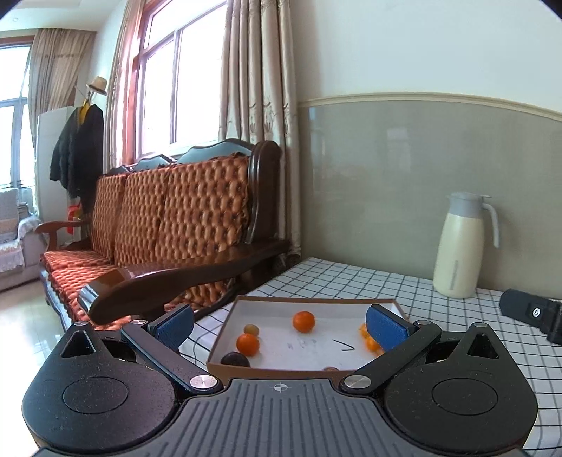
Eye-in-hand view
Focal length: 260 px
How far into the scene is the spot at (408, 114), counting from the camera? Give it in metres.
I'd say 0.665m.

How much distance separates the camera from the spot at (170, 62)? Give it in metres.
That's 1.367m.

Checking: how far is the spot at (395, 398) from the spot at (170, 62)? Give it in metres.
Somewhere around 1.990m.

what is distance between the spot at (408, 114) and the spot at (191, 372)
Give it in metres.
~0.847m

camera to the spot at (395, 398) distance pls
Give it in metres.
The depth is 0.052m.

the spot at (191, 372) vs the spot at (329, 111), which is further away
That's the spot at (329, 111).

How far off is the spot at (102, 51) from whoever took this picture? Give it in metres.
About 1.909m from the camera.

